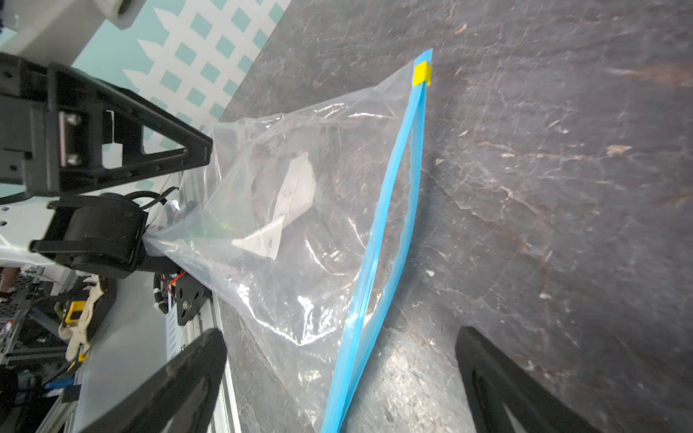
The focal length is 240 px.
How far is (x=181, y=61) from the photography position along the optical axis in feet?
1.609

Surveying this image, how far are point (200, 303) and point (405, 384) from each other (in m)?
0.287

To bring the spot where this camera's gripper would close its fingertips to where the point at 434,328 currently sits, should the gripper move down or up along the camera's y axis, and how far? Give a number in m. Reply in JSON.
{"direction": "down", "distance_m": 0.020}

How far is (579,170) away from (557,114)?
0.116 ft

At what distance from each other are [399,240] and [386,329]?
0.194 ft

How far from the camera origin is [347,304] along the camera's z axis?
0.628 ft

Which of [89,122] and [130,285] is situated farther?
[130,285]

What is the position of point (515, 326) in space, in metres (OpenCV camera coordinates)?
(0.092, 0.059, 0.127)

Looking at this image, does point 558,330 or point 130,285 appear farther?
point 130,285

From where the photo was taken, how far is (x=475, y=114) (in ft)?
0.569

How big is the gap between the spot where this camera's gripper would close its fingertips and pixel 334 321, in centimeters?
10.6

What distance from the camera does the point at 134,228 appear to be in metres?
0.297

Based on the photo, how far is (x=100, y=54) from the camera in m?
0.433

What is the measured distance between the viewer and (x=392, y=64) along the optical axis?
0.240 meters

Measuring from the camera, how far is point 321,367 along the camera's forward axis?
19.0 centimetres

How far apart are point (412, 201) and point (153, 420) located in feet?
0.539

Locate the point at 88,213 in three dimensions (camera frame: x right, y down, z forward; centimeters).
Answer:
(-29.0, 0.7, 27.9)

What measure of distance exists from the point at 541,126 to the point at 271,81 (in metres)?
0.377

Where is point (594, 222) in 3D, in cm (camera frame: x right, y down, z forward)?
(12.6, 0.7, 12.0)

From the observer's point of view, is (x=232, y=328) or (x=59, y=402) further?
(x=59, y=402)

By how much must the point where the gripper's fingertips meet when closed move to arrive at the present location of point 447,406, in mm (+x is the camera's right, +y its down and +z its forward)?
(60, 54, 40)

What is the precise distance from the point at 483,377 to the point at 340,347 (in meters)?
0.127

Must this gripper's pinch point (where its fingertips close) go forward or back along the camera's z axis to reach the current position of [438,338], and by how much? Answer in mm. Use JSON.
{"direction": "forward", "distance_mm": 52}

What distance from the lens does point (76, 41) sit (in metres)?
0.164

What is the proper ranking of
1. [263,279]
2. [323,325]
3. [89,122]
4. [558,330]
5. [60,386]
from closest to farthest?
1. [558,330]
2. [89,122]
3. [323,325]
4. [263,279]
5. [60,386]

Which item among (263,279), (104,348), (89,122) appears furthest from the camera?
(104,348)

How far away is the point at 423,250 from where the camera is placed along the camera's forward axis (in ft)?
0.551
